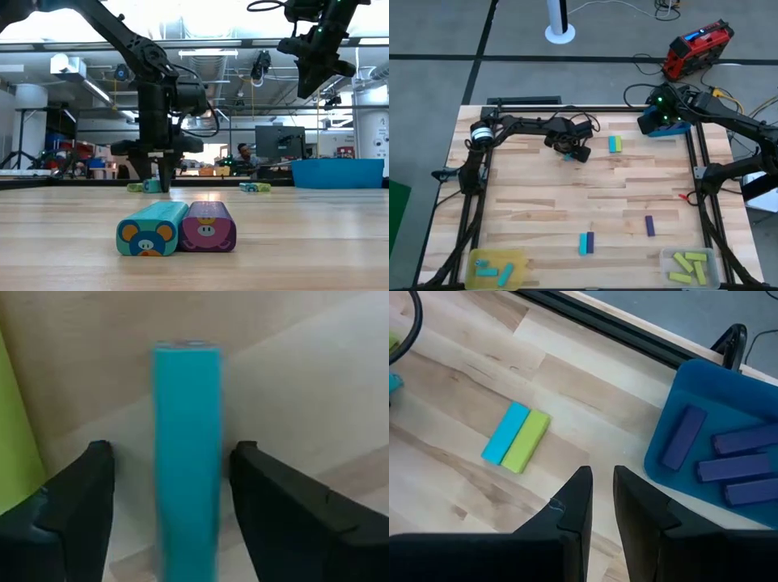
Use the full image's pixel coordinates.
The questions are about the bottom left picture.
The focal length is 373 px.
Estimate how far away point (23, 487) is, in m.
0.092
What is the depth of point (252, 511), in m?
0.087
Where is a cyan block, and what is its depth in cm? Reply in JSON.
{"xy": [187, 459], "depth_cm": 8.7}
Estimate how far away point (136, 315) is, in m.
0.095
